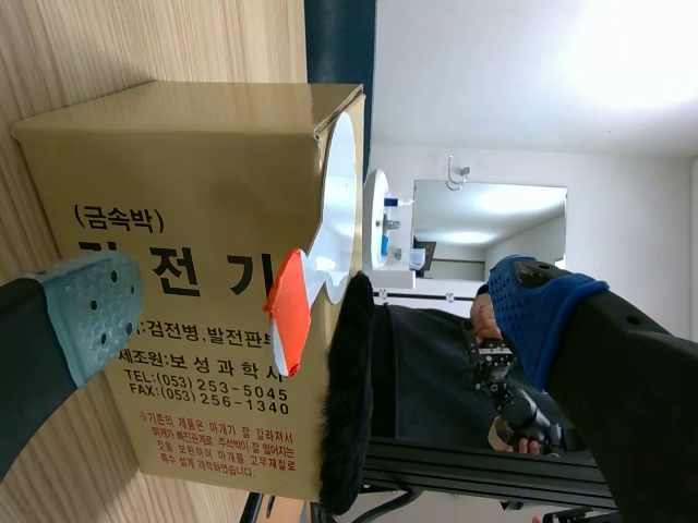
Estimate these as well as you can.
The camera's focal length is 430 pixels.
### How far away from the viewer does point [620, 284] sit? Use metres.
About 2.46 m from the camera.

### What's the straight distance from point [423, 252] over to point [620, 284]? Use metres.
Best guess: 1.15 m.

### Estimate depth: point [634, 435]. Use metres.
It's roughly 0.07 m from the lens.

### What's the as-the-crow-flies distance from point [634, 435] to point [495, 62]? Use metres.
The distance is about 1.99 m.

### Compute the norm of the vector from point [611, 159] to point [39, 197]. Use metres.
I get 2.96 m.

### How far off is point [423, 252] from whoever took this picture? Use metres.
Roughly 2.67 m from the viewpoint.

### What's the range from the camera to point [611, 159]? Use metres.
Approximately 2.54 m.

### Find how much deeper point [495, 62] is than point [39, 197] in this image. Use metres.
Something like 1.63 m.

